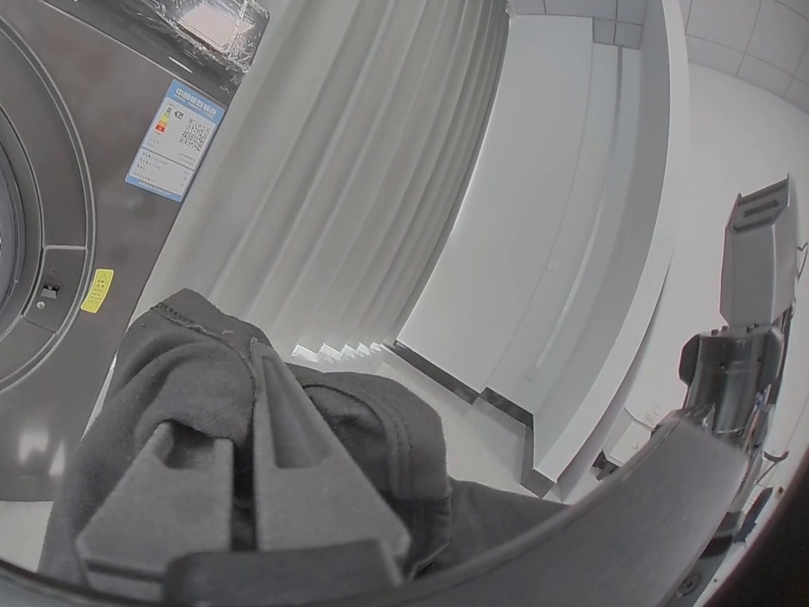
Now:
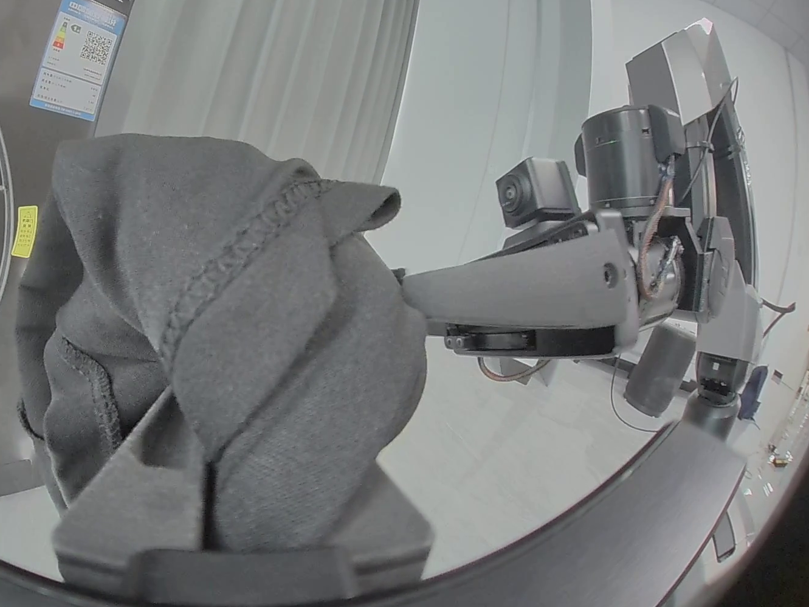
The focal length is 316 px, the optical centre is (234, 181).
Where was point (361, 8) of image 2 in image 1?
[441, 86]
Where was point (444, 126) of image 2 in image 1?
[509, 214]
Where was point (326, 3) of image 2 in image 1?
[407, 79]
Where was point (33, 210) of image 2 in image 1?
[109, 275]
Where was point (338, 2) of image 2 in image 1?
[420, 79]
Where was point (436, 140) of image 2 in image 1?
[499, 228]
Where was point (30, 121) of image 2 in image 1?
[122, 195]
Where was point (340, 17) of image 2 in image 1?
[419, 94]
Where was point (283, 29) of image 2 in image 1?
[363, 102]
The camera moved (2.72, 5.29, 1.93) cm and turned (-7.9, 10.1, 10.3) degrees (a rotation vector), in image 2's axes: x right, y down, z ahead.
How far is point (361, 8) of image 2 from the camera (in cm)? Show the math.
In image 1: (441, 86)
Lens distortion: too large to triangulate
Estimated depth ~ 143.4 cm
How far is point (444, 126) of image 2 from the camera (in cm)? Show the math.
In image 1: (509, 214)
Lens distortion: too large to triangulate
Estimated depth ~ 197.5 cm
